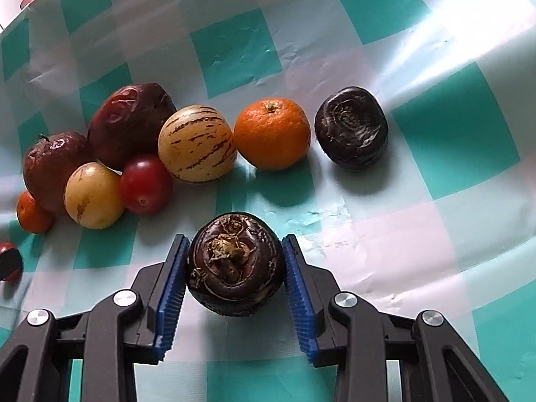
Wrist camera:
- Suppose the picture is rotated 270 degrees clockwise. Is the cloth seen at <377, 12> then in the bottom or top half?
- Top
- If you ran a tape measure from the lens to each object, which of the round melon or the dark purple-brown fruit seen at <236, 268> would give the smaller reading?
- The dark purple-brown fruit
